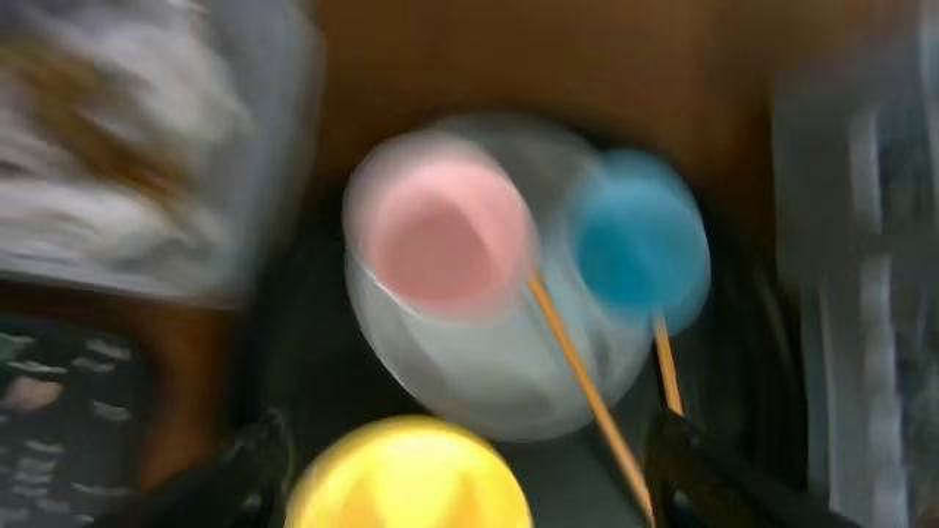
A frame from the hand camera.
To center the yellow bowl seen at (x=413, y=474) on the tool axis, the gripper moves 2.9 centimeters to the left and 13.3 centimeters down.
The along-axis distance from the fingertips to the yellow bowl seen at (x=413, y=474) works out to 10.2 centimeters.
